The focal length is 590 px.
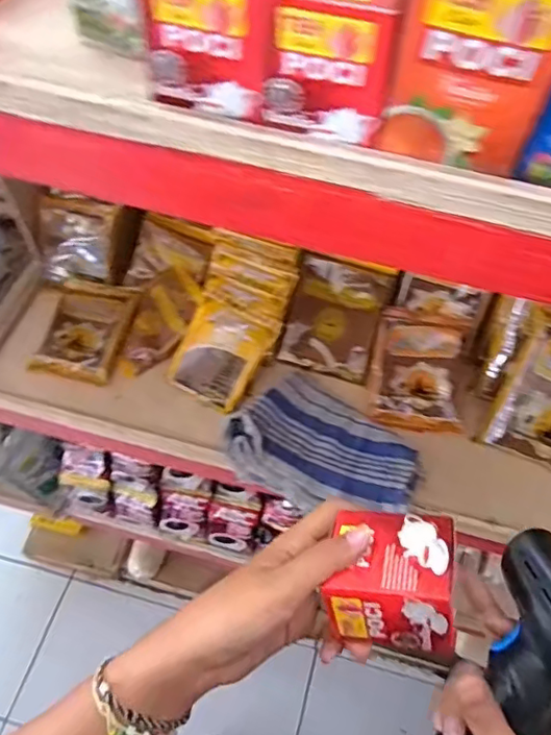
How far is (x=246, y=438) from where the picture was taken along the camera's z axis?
61.8cm

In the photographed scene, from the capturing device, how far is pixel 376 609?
327 millimetres

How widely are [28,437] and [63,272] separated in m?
0.317

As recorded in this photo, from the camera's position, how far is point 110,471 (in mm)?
904

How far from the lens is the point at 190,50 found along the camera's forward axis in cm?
26.8

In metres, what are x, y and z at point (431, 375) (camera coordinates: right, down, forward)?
(0.178, 0.009, 0.661)

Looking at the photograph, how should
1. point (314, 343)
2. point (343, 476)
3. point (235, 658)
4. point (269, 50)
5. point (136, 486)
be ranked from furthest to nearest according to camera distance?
point (136, 486) > point (314, 343) > point (343, 476) > point (235, 658) > point (269, 50)

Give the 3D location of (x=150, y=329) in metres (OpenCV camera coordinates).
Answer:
(-0.148, -0.045, 0.711)

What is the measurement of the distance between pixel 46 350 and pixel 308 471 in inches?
13.16

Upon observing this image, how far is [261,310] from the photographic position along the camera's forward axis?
0.666 metres

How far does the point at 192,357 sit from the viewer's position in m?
0.660

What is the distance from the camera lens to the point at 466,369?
68.7 cm

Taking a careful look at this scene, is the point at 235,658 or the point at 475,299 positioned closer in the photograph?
the point at 235,658

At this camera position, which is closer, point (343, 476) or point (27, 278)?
point (343, 476)

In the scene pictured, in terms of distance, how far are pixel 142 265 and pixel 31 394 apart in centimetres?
19.8

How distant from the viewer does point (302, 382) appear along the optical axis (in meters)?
0.682

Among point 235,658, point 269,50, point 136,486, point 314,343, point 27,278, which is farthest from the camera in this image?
point 136,486

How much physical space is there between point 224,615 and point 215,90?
26.9cm

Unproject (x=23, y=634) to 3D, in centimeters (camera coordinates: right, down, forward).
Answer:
(-59.1, 62.8, 142.6)

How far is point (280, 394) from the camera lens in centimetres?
66.9

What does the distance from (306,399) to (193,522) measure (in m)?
0.390

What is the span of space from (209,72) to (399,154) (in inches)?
3.82
